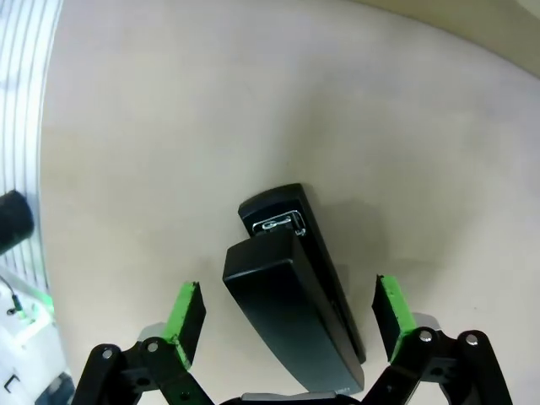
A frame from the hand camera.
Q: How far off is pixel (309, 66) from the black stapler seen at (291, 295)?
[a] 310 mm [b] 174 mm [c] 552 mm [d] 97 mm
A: d
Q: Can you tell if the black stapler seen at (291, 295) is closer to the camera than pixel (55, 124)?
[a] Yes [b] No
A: a
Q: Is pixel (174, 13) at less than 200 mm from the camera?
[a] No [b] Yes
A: b
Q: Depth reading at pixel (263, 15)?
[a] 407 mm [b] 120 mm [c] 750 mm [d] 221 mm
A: b
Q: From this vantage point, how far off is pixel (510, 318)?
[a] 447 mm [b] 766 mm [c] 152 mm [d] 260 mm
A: c
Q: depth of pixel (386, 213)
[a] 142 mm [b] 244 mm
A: a
